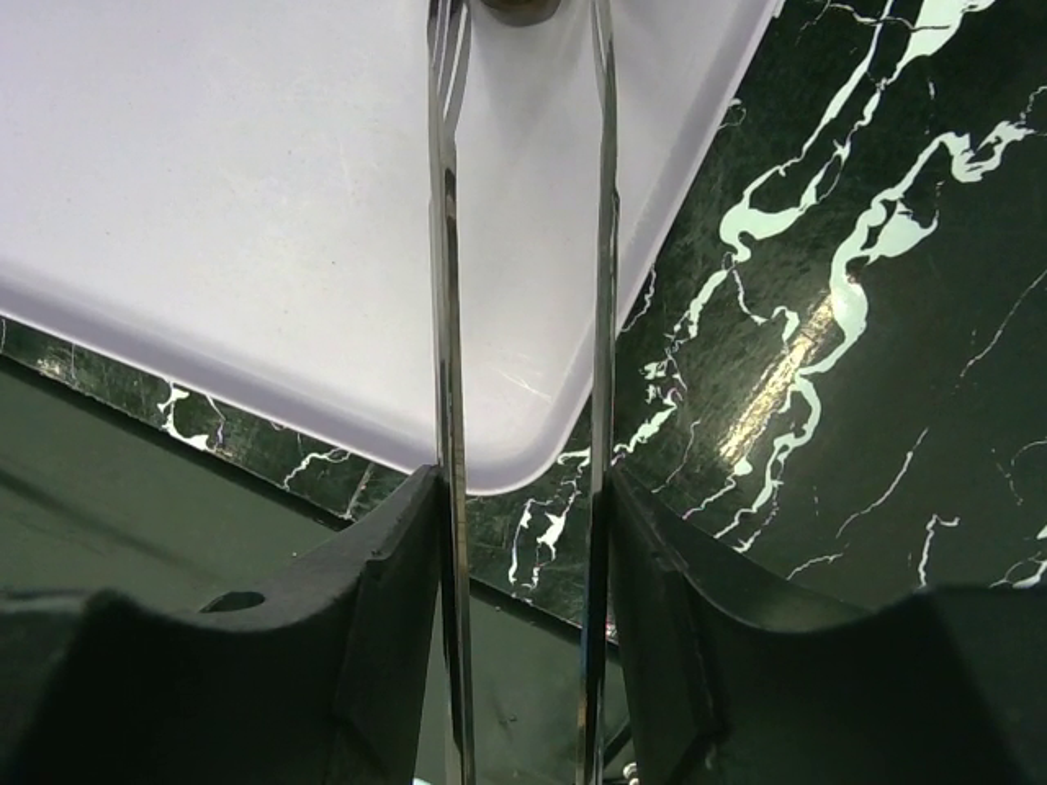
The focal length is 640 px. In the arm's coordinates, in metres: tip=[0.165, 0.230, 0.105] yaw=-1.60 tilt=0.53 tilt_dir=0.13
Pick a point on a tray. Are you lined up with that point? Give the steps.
Tray: pixel (216, 170)
Where the gripper would land: (549, 366)
Offset right in the picture ~ -0.114 m
Offset up in the picture ~ 0.070 m
Picture right, in the arm's axes = (cos(yaw), sin(yaw)) = (cos(-1.60), sin(-1.60)) = (-0.029, -1.000)
Picture up, in the arm's axes = (-sin(yaw), cos(yaw)) = (1.000, -0.029)
Move = offset right * picture right + offset up * picture up = -0.114 * (-0.029, -1.000) + 0.070 * (1.000, -0.029) = (0.073, 0.112) m
New position = tip + move = (0.165, 0.230) + (0.073, 0.112) = (0.238, 0.342) m
Length of the move = sqrt(0.073**2 + 0.112**2) = 0.134 m
Lined up (within 0.02 m)? 0.134 >= 0.02, so no
